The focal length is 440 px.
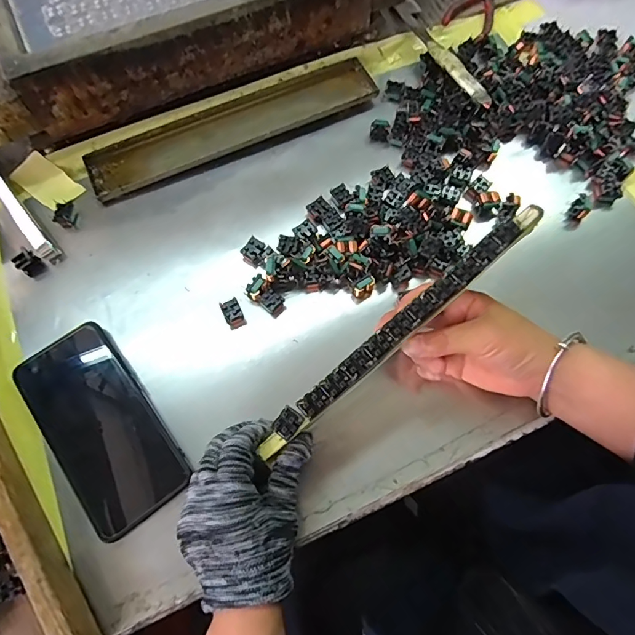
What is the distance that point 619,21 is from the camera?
48.2cm

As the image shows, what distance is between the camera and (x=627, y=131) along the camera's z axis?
0.431 meters

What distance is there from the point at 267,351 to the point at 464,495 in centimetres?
20.3

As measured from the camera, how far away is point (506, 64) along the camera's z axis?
470mm

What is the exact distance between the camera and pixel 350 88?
468 millimetres

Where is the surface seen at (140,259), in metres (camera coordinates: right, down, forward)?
(-0.163, -0.054, 0.406)

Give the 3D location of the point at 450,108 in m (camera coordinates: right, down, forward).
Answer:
(0.133, -0.209, 0.442)

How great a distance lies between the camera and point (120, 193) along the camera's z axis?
1.391 ft

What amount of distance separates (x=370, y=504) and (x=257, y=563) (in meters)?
0.096

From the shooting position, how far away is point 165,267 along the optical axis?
0.405 meters

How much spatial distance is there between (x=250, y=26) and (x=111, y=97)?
0.471ft

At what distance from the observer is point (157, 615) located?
12.09 inches

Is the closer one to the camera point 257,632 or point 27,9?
point 257,632

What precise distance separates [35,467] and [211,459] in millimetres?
157

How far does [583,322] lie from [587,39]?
0.315 meters

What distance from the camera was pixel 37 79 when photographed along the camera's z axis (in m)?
0.361

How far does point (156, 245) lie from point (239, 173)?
0.107 metres

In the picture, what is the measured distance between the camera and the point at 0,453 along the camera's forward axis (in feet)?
1.068

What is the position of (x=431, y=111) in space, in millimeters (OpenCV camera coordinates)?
(115, -208, 446)

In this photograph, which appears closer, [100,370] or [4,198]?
[100,370]

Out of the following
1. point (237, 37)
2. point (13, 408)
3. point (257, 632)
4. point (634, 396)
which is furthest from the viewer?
point (237, 37)

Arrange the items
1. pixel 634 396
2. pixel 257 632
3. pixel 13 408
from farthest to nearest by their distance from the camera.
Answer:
pixel 13 408, pixel 634 396, pixel 257 632

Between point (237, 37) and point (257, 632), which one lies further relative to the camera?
point (237, 37)
